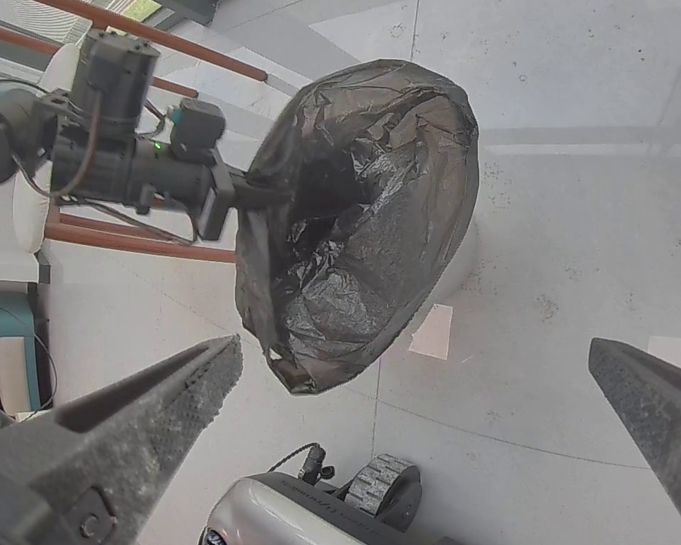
Q: How far is pixel [233, 403] from me, looking through this camera (cm)? Reply in plain English.
A: Pixel [233, 403] sits about 90.7 cm away.
Q: Give me the depth of pixel [660, 49]. In cm, please. Reply in plain English.
A: Estimated at 29.1 cm.
Q: how far pixel [233, 403] from pixel [430, 310]
In cm, please. Reply in plain English.
A: Looks like 58.8 cm.
Q: Quick one: pixel [254, 456] nearer the lens than pixel [430, 310]?
A: no
Q: I'm trying to figure out if pixel [197, 390] or pixel [274, 171] is closer to the camera. Which? Reply in plain English.
A: Pixel [197, 390], I think.
Q: i need the depth for pixel [485, 97]
In cm, please. Reply in plain English.
A: It's 46.5 cm away.
Q: Checking: how far is pixel [274, 171] from pixel [254, 456] (cm)? Reply in plain English.
A: My estimate is 76.1 cm.
